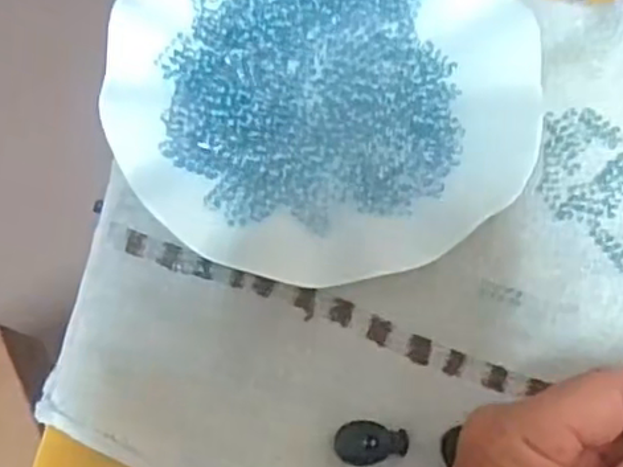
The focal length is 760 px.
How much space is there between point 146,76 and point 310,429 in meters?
0.167

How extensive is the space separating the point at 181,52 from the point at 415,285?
5.70 inches

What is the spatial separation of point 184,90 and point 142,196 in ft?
0.172

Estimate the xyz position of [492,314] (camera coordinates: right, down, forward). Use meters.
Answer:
(0.077, 0.034, 0.319)

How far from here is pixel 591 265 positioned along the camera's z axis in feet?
1.059

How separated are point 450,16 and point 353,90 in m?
0.057

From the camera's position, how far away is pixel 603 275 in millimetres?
321

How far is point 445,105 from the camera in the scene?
1.097 ft

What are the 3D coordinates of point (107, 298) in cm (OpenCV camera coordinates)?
(-8.4, 2.7, 32.2)

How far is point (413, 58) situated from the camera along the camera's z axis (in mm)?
344

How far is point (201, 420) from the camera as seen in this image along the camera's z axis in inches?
12.09

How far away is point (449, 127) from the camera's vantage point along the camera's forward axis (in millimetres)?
329

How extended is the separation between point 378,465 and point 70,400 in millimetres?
126

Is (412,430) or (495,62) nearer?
(412,430)

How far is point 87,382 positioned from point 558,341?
19.4 cm

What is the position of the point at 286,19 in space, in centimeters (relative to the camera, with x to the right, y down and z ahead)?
(-1.1, -9.6, 34.9)

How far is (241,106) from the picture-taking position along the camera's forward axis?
33.2 cm

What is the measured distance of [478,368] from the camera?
12.28 inches

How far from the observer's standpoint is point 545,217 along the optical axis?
12.94 inches
